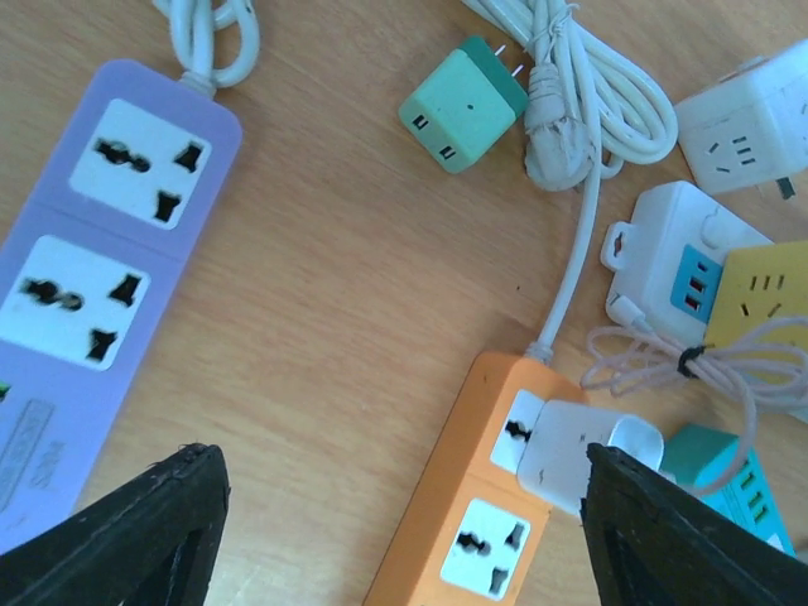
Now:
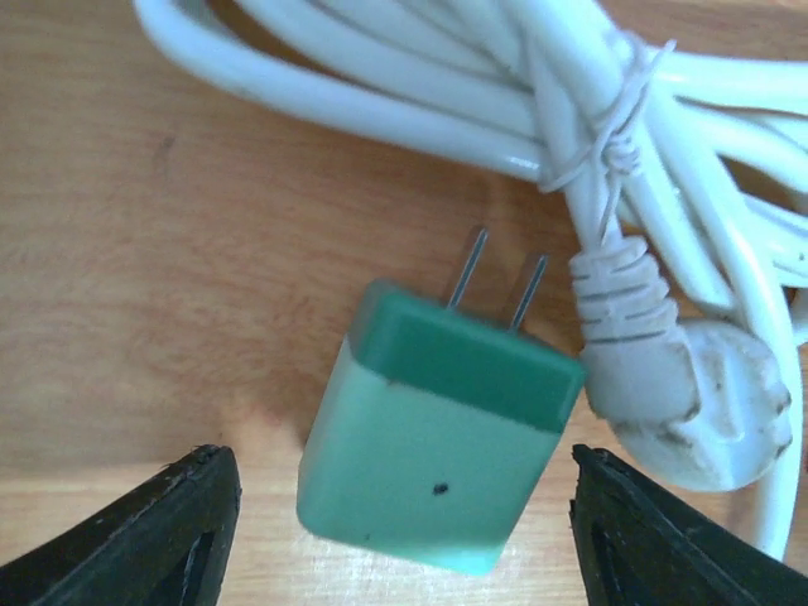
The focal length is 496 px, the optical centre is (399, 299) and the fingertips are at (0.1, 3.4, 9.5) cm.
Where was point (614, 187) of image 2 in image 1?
[552, 41]
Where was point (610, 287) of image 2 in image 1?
[543, 76]
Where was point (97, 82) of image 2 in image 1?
out of view
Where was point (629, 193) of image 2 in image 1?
[555, 48]
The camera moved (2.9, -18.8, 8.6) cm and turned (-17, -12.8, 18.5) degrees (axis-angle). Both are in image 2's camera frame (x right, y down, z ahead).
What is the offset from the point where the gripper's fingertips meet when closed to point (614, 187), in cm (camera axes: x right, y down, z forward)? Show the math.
In image 1: (552, 41)
Lens distortion: small
Without the rotation = (552, 41) rotated by (17, 12.8, -18.5) degrees = (588, -303)
Shift in y = -303 - 187 = -490 px
Pixels from centre = -303 - 299 = -602 px
Depth = (focal length * move down - pixels from centre * move ahead) / shift = (496 * (-18.8) - (-602) * 8.6) / (-490) = (-9324.8 - (-5177.2)) / (-490) = -4147.6 / (-490) = 8.5 cm
Right of the camera = (x - centre x) * depth / focal length = (614 - 399) * 8.5 / 496 = 3.7 cm
Down from the camera = (y - centre y) * depth / focal length = (187 - 299) * 8.5 / 496 = -1.9 cm
From the fingertips = (right, down, depth) - fingertips = (3.7, -1.9, 8.5) - (0.1, 3.4, 9.5) = (3.6, -5.3, -1.0) cm
Would closing now pinch that exact spot? no
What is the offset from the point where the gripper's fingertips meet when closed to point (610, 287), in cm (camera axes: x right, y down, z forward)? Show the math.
In image 1: (543, 76)
Lens distortion: small
Without the rotation = (543, 76) rotated by (17, 12.8, -18.5) degrees = (587, -239)
Shift in y = -239 - 287 = -526 px
Pixels from centre = -239 - 299 = -538 px
Depth = (focal length * move down - pixels from centre * move ahead) / shift = (496 * (-18.8) - (-538) * 8.6) / (-526) = (-9324.8 - (-4626.8)) / (-526) = -4698 / (-526) = 8.9 cm
Right of the camera = (x - centre x) * depth / focal length = (610 - 399) * 8.9 / 496 = 3.8 cm
Down from the camera = (y - centre y) * depth / focal length = (287 - 299) * 8.9 / 496 = -0.2 cm
From the fingertips = (right, down, depth) - fingertips = (3.8, -0.2, 8.9) - (0.1, 3.4, 9.5) = (3.7, -3.6, -0.6) cm
Would closing now pinch that exact spot? no
